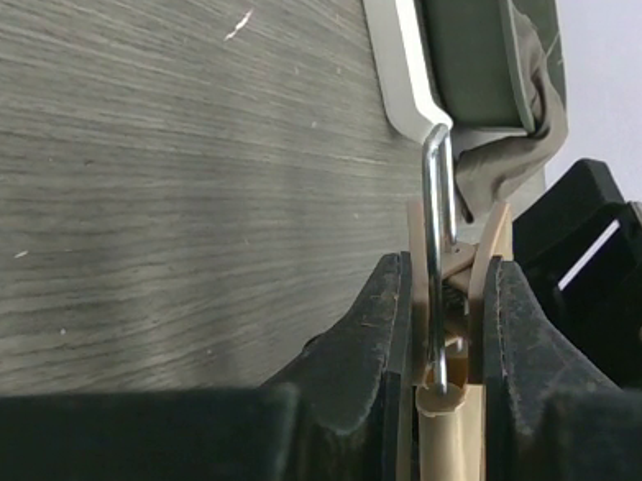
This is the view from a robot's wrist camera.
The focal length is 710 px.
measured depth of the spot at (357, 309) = 0.112 metres
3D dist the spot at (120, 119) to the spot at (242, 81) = 0.068 metres
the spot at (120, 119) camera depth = 0.212 metres
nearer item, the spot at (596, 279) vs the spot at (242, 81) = the spot at (596, 279)
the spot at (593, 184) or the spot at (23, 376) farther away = the spot at (593, 184)
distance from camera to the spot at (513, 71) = 0.435 metres
